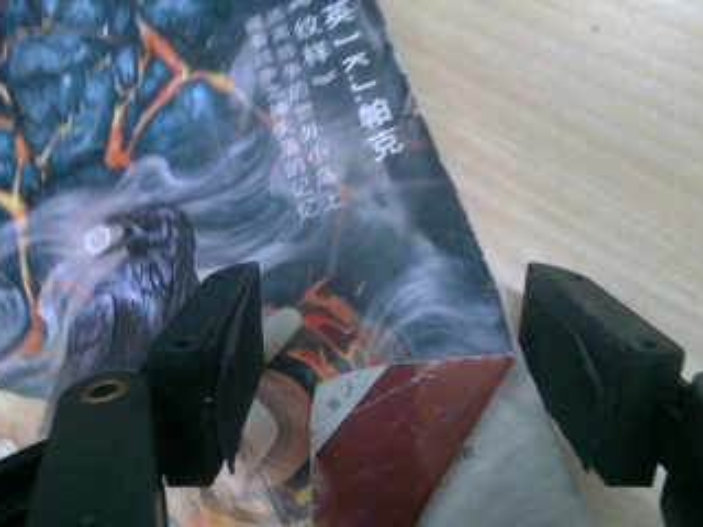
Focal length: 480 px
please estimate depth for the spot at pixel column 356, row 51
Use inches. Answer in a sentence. The range from the camera to the spot at pixel column 356, row 51 is 5.0 in.
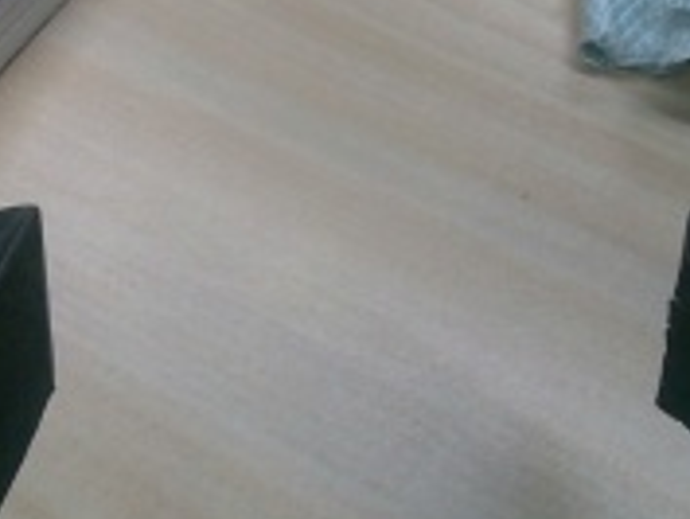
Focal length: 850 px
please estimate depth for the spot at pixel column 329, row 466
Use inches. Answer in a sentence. The range from the camera to the spot at pixel column 329, row 466 is 5.4 in.
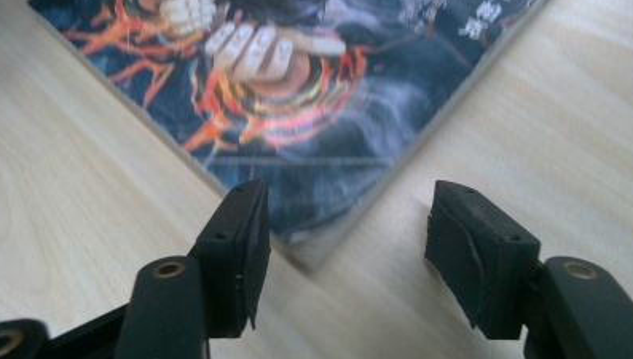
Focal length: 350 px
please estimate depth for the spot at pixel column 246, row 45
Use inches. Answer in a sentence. The range from the camera to the spot at pixel column 246, row 45 is 5.3 in.
